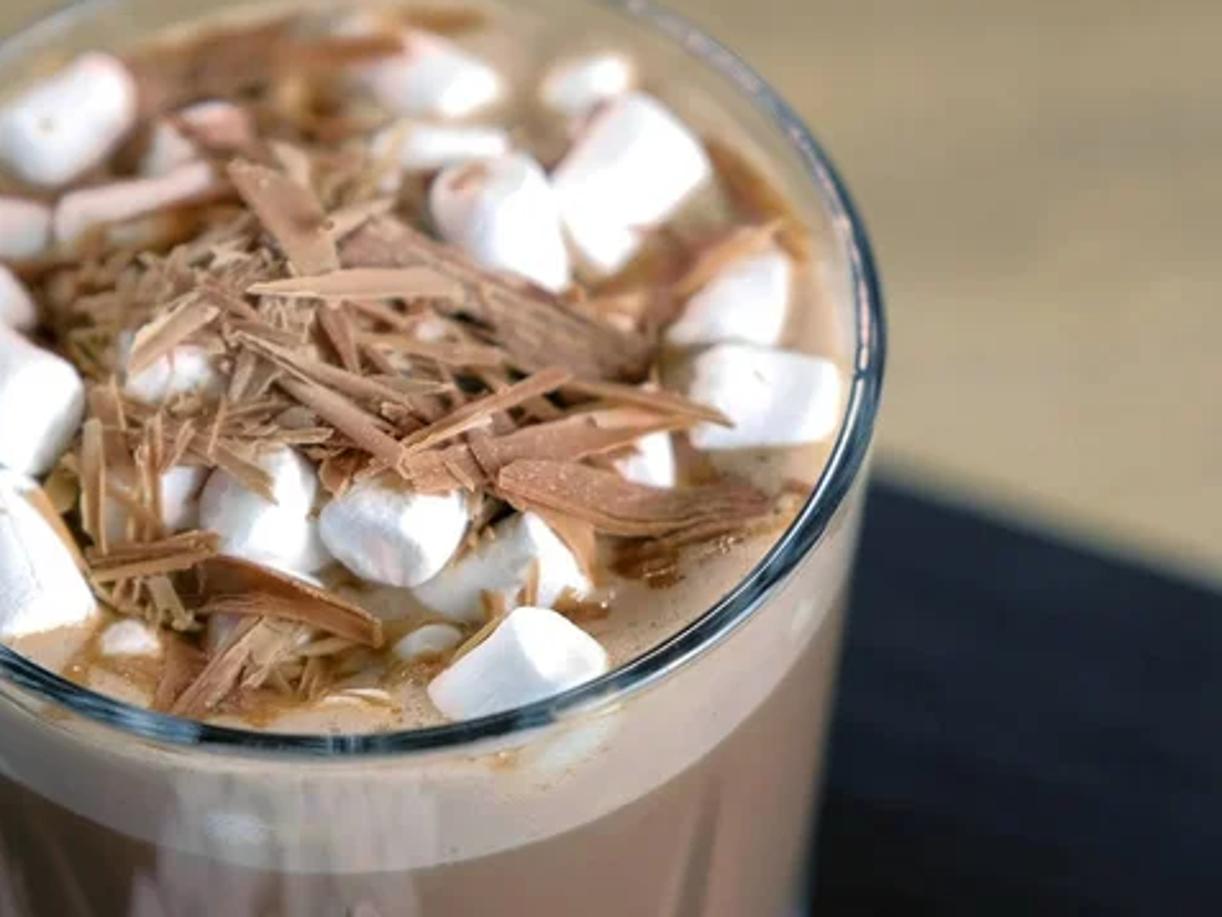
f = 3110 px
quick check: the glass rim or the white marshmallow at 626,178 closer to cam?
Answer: the glass rim
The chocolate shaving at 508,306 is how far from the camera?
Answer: about 222 mm
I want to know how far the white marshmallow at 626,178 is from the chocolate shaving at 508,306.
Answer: about 20 mm
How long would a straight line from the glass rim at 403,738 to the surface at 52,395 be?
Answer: about 40 mm
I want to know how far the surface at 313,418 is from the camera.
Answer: about 210 mm
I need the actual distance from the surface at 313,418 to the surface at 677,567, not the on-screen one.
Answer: about 27 mm
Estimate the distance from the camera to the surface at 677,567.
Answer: about 211 mm
